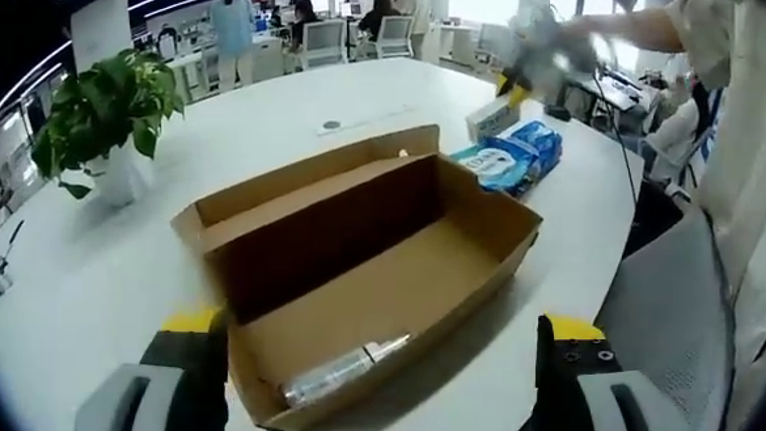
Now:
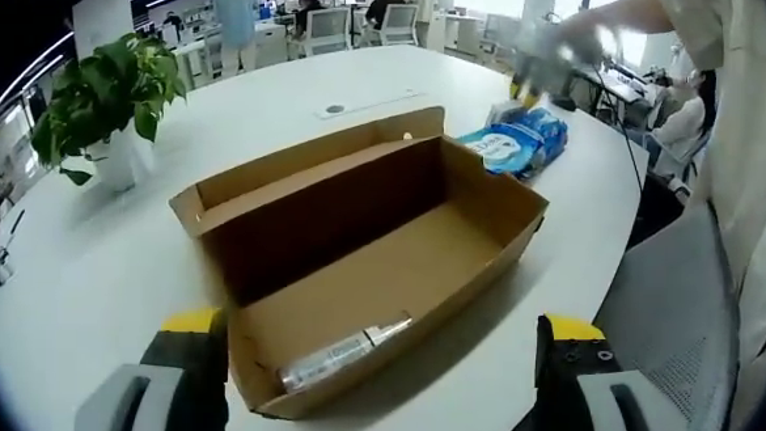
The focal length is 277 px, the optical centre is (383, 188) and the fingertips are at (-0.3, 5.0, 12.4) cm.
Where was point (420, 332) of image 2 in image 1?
[419, 347]
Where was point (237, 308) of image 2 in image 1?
[238, 326]
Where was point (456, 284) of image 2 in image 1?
[454, 301]
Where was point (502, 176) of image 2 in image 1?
[496, 193]
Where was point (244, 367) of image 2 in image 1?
[246, 382]
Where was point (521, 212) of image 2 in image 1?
[516, 229]
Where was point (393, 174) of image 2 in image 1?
[390, 192]
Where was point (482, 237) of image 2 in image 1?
[479, 252]
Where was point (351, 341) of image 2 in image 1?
[351, 357]
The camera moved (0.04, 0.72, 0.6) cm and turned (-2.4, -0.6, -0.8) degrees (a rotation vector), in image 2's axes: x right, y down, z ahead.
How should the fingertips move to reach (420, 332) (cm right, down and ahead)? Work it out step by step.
In image 1: (419, 347)
Lens distortion: too large to triangulate
Depth by eye: about 18.4 cm
Right of the camera: about 2.8 cm
Down from the camera: about 10.6 cm
From the fingertips = (right, down, depth) - fingertips = (2.8, 10.6, 18.4) - (-0.3, 5.0, 12.4) = (3.1, 5.6, 6.0) cm
Would the fingertips close on that exact spot? no
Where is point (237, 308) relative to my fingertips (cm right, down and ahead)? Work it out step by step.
In image 1: (238, 326)
Lens distortion: too large to triangulate
Depth by eye: about 22.9 cm
Right of the camera: about -14.5 cm
Down from the camera: about 11.9 cm
From the fingertips = (right, down, depth) - fingertips = (-14.5, 11.9, 22.9) - (-0.3, 5.0, 12.4) = (-14.2, 6.9, 10.5) cm
Would the fingertips close on that exact spot? no
